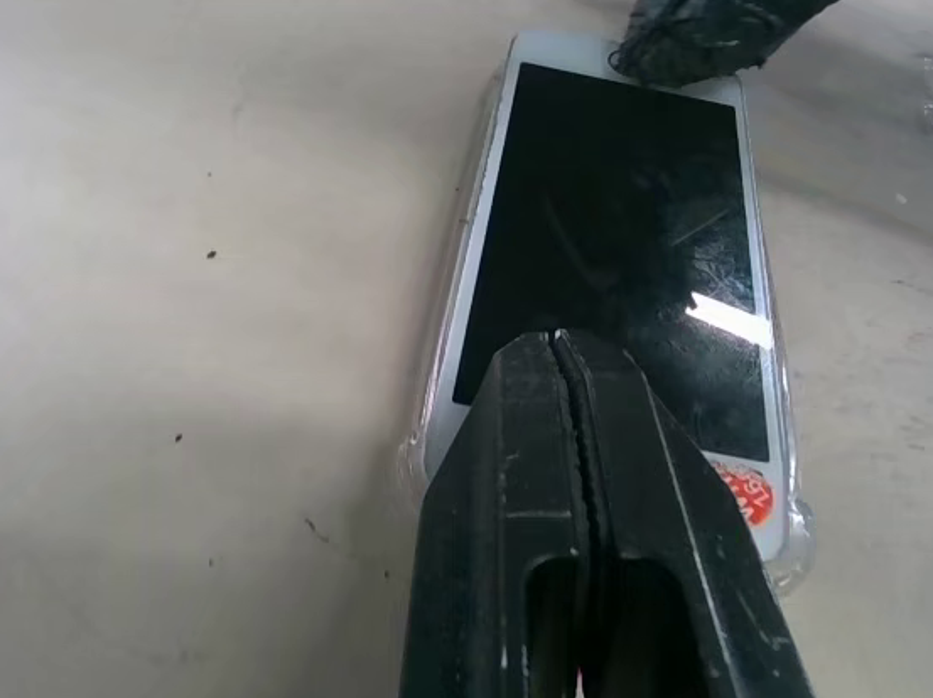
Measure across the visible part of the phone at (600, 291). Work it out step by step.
Real span ≈ 6.0 cm
Endpoints: (451, 260), (777, 330)
Span in the image = √((777 - 451)² + (330 - 260)²) = 333 px
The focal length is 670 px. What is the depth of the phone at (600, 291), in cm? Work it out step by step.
Distance from the camera = focal length · real span / span in the image = 670 · 6.0 / 333 = 12.1 cm
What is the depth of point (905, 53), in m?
0.20
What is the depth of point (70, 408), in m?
0.10
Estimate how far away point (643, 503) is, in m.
0.06
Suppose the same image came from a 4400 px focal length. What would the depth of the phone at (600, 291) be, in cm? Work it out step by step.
Distance from the camera = focal length · real span / span in the image = 4400 · 6.0 / 333 = 79.3 cm
